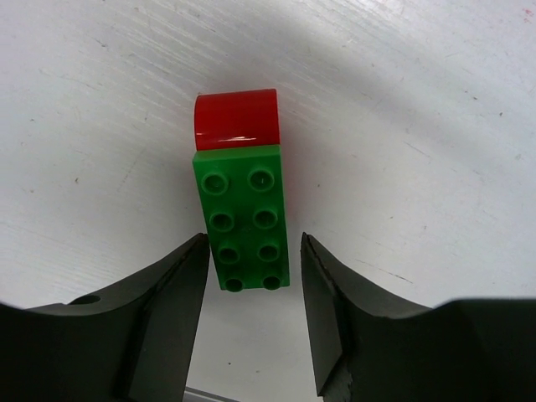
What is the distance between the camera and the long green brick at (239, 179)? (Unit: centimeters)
Along the camera's viewing axis, the long green brick at (239, 179) is 11.2 cm out.
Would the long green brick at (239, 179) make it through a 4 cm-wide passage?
yes
